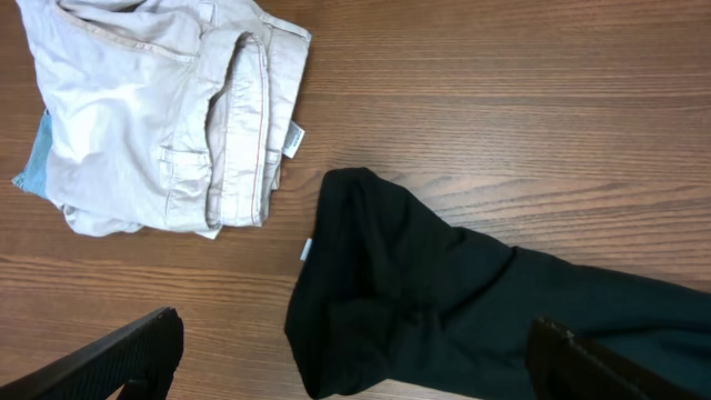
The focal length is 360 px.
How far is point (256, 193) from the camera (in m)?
0.345
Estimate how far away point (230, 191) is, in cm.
34.5
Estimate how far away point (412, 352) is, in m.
0.369
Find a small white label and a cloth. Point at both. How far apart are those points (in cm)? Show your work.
Small white label: at (294, 135), depth: about 40.8 cm
Cloth: at (420, 298), depth: about 38.2 cm
Offset across the image: about 22.4 cm
Depth offset = 40.8 - 38.2 = 2.6 cm
Distance = sqrt(offset across the image^2 + depth offset^2) = sqrt(22.4^2 + 2.6^2) = 22.6 cm
